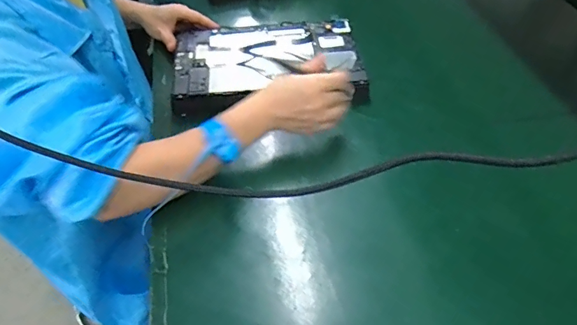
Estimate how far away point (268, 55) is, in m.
0.555
